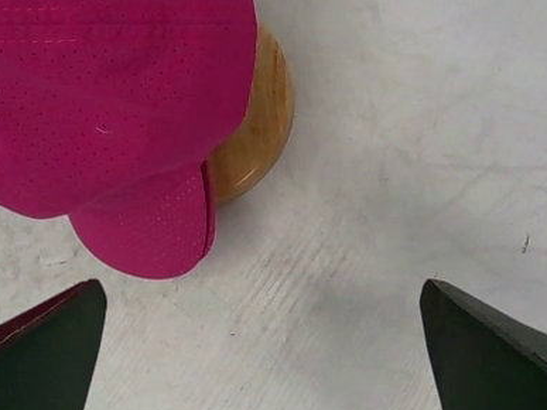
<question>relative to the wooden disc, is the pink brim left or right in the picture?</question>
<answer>left</answer>
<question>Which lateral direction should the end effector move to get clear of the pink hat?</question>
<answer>right</answer>
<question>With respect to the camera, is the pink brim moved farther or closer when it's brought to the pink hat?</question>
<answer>closer</answer>
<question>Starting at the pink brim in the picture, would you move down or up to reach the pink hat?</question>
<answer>up</answer>
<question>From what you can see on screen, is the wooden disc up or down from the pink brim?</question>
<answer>up</answer>
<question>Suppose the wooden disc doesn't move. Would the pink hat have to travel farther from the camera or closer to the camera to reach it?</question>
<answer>farther</answer>
